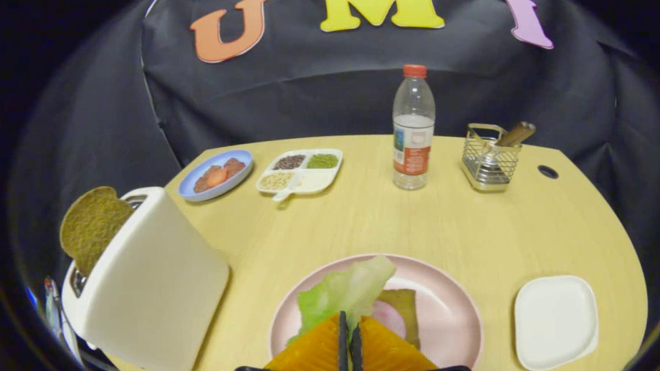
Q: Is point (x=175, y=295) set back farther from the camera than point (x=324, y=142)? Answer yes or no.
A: no
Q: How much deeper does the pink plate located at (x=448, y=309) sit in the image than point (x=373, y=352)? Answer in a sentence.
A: My estimate is 3.8 inches.
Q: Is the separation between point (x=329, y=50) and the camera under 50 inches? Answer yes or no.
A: yes
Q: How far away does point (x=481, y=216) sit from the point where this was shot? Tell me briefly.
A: Looks like 11.5 inches.
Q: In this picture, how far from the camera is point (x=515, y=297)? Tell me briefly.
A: About 6.6 inches.
